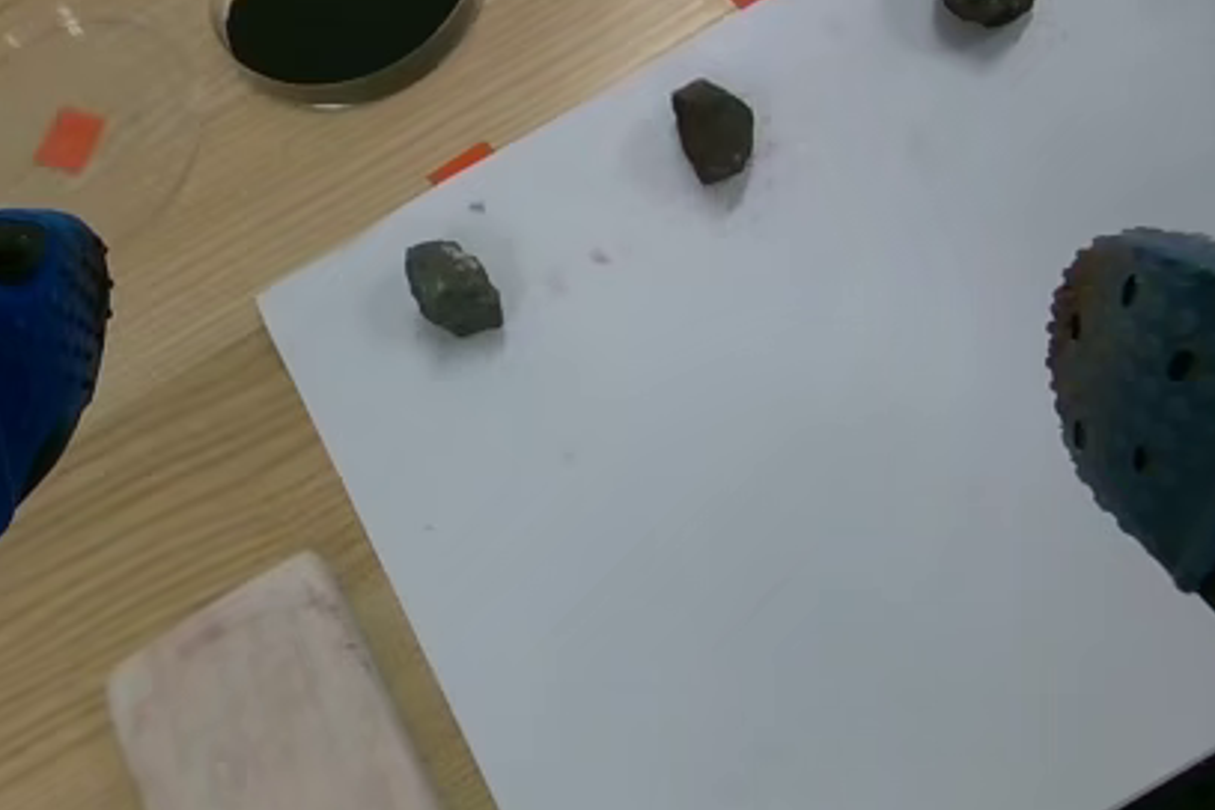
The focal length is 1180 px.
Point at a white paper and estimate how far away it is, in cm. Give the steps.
Pixel: (829, 504)
Opposite edges: (722, 23), (1160, 781)
Apparent span = √((1160 - 722)² + (781 - 23)²) = 875 px
Actual span ≈ 21.3 cm
Depth = focal length × actual span / apparent span = 1180 × 21.3 / 875 = 28.7 cm
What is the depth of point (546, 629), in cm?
28.3
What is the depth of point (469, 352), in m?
0.316
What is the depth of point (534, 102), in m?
0.343
